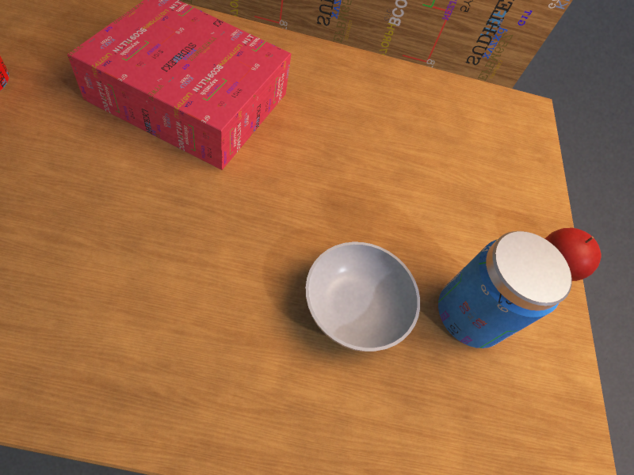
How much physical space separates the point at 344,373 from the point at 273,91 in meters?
0.345

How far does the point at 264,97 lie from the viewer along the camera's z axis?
1.741ft

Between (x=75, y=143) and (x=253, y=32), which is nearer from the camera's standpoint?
(x=75, y=143)

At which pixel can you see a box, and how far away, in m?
(183,77), 0.491 m

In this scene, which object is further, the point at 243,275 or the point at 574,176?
the point at 574,176

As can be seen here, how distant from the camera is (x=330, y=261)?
1.497 ft

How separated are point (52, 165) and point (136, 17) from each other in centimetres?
20.3

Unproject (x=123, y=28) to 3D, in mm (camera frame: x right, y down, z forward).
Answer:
(-226, -243, 515)

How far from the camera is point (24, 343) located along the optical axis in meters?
0.387

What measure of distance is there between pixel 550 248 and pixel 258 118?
356 mm

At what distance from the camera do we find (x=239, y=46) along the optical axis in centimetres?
53.4

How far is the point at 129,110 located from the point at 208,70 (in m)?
0.102

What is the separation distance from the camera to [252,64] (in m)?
0.521

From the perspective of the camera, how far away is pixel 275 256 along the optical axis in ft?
1.548

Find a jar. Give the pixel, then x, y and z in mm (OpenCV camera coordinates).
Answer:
(504, 289), at (156, 43, 367)

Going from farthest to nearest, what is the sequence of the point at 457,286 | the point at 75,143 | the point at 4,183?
the point at 75,143 > the point at 4,183 > the point at 457,286

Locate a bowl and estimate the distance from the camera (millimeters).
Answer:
(362, 296), 460 millimeters

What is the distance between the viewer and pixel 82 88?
517 millimetres

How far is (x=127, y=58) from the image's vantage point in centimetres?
49.1

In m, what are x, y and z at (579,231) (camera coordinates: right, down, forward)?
(0.292, -0.007, 0.491)
